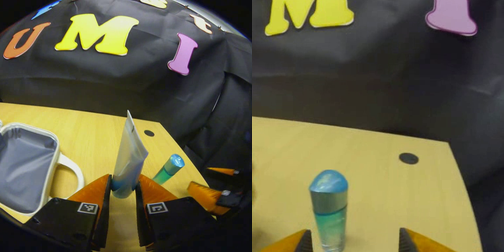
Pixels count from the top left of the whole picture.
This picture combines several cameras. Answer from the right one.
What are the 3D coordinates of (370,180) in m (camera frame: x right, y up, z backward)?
(-0.016, -0.142, -0.490)

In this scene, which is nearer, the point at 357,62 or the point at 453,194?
the point at 453,194

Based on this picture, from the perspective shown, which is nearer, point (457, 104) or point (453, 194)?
point (453, 194)

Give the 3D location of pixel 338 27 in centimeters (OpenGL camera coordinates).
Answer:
(-11.4, 37.4, -63.9)

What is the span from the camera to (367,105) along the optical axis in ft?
2.432

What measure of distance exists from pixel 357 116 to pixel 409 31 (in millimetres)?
375

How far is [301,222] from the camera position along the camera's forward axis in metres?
0.345

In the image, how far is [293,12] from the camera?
0.623 meters

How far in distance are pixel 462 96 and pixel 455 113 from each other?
0.231ft

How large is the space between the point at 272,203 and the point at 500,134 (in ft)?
2.492

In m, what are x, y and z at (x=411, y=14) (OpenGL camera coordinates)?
(0.113, 0.402, -0.592)

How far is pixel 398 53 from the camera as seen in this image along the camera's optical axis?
2.142 feet

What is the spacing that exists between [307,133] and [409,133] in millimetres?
352

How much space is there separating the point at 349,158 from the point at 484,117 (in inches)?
19.14

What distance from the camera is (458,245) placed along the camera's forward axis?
1.036ft

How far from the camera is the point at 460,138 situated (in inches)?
29.10

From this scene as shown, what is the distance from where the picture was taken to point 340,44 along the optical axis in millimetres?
665

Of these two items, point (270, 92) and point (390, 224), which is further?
point (270, 92)

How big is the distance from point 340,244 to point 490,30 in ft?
2.550

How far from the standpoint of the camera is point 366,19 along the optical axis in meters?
0.621

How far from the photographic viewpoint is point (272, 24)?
0.650 meters
